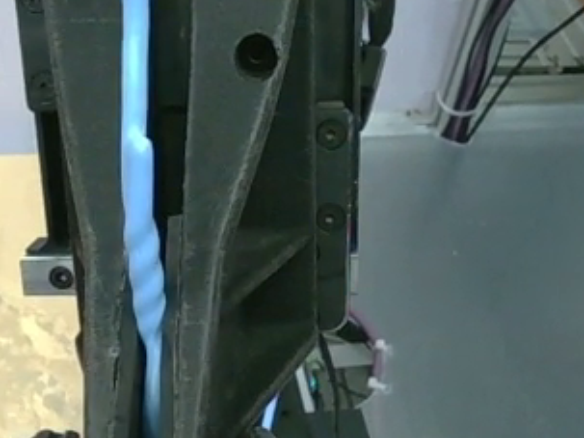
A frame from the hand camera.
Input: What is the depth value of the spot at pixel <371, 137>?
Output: 0.822 m.
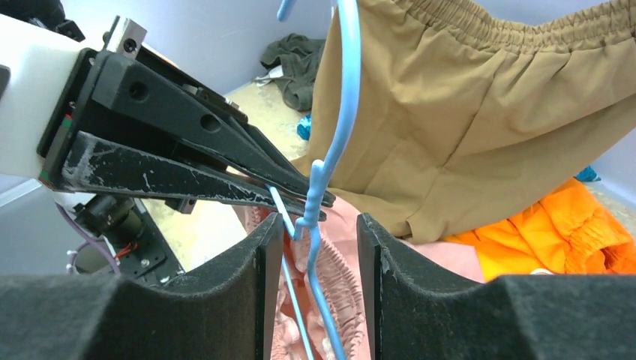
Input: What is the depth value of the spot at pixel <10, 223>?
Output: 0.653 m.
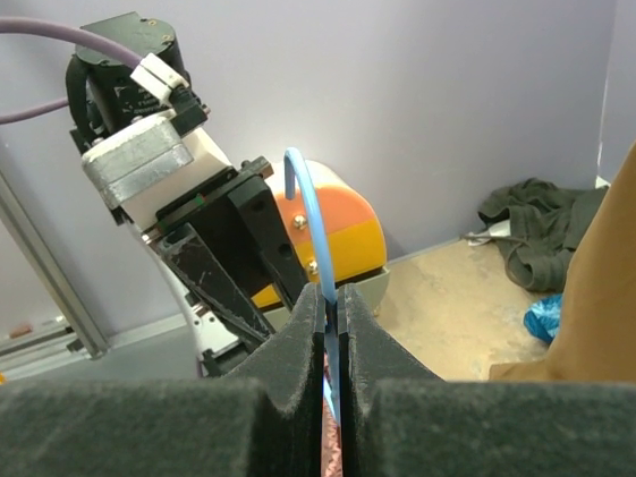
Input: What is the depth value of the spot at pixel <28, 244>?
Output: 0.748 m.
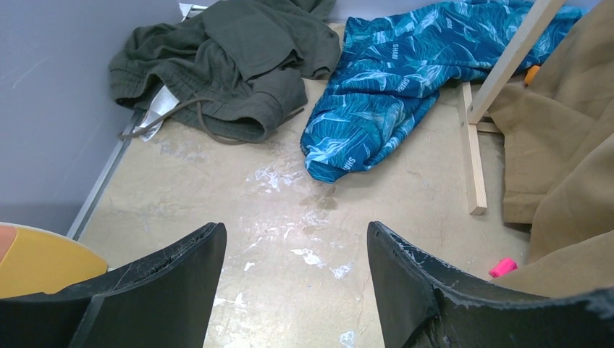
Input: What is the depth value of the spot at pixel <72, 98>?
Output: 0.419 m.
